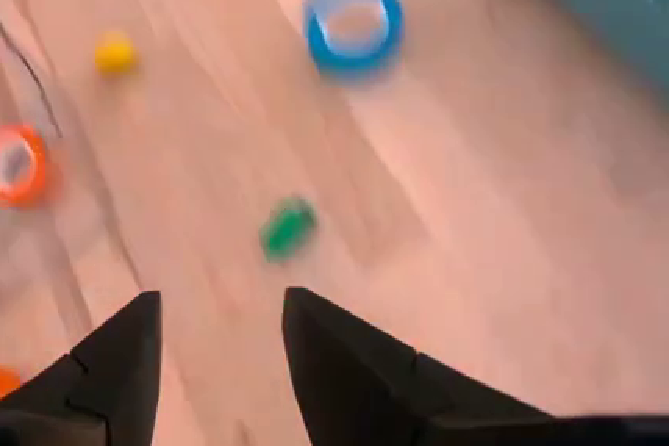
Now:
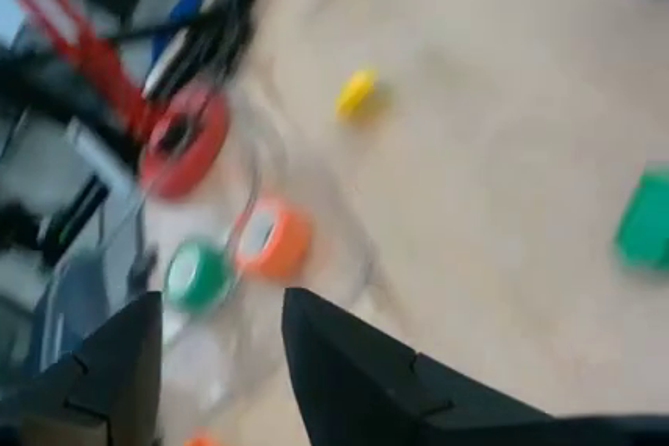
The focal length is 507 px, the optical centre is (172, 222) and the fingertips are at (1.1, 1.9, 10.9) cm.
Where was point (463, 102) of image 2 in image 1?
[195, 100]
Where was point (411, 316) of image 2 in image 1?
[139, 264]
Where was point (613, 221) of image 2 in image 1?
[260, 226]
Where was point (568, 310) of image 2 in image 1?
[230, 275]
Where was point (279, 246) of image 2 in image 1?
[33, 184]
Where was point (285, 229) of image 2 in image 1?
[38, 166]
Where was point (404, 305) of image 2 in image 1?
[134, 255]
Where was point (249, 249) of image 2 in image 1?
[0, 176]
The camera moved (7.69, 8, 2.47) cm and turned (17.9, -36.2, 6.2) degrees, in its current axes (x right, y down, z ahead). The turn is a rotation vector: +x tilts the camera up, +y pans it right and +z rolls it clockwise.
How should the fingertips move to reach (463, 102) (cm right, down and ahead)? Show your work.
In image 1: (195, 100)
Lens distortion: small
Without the rotation = (195, 100) rotated by (-17.9, 36.2, -6.2) degrees = (565, 233)
Disparity in y = 233 − 102 = 131 px
Pixels from centre = 233 − 222 = 11 px
Depth = (focal length × move down − pixels from centre × move ahead) ÷ disparity = (507 × 8 − 11 × 2.47) ÷ 131 = (4056 − 27.17) ÷ 131 = 4028.83 ÷ 131 = 30.8 cm
Right of the camera = (x − centre x) × depth ÷ focal length = (463 − 172) × 30.8 ÷ 507 = 17.7 cm
Down from the camera = (y − centre y) × depth ÷ focal length = (102 − 222) × 30.8 ÷ 507 = -7.3 cm
Offset = (right, down, depth) − fingertips = (17.7, -7.3, 30.8) − (1.1, 1.9, 10.9) = (16.6, -9.2, 19.9) cm
Between the fingers? no
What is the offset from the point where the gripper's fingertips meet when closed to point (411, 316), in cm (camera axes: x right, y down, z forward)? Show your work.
In image 1: (139, 264)
Lens distortion: small
Without the rotation = (139, 264) rotated by (-17.9, 36.2, -6.2) degrees = (529, 448)
Disparity in y = 448 − 316 = 132 px
Pixels from centre = 448 − 222 = 226 px
Depth = (focal length × move down − pixels from centre × move ahead) ÷ disparity = (507 × 8 − 226 × 2.47) ÷ 132 = (4056 − 558.22) ÷ 132 = 3497.78 ÷ 132 = 26.5 cm
Right of the camera = (x − centre x) × depth ÷ focal length = (411 − 172) × 26.5 ÷ 507 = 12.5 cm
Down from the camera = (y − centre y) × depth ÷ focal length = (316 − 222) × 26.5 ÷ 507 = 4.9 cm
Offset = (right, down, depth) − fingertips = (12.5, 4.9, 26.5) − (1.1, 1.9, 10.9) = (11.4, 3.0, 15.6) cm
Between the fingers? no
